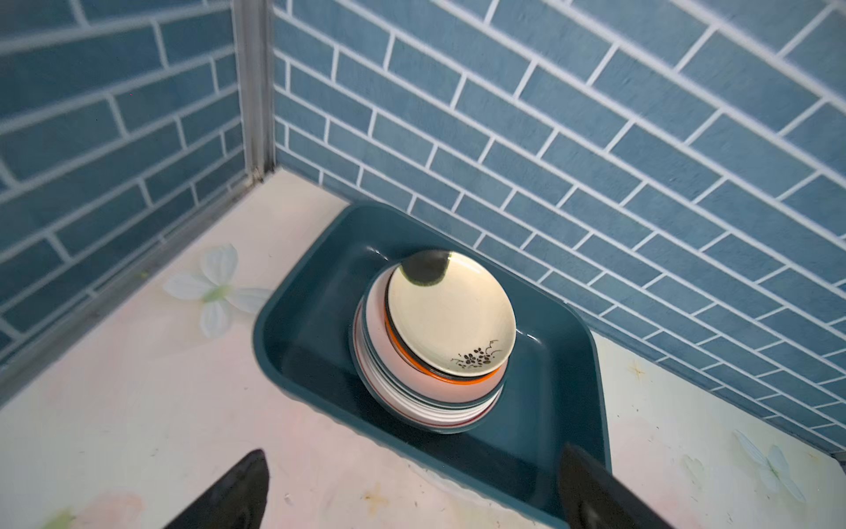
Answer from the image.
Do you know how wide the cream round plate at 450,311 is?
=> 15.2cm
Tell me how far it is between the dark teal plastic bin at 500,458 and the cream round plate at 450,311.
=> 16.0cm
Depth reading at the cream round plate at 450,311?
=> 35.8cm
